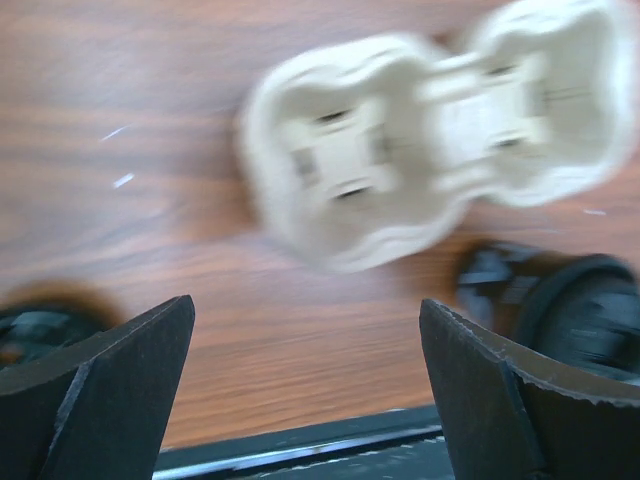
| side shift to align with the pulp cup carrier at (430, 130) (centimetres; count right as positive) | 6.0 |
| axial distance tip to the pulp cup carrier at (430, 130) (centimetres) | 8.9 |
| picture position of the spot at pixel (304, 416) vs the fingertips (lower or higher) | lower |
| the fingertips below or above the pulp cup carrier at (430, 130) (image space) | below |
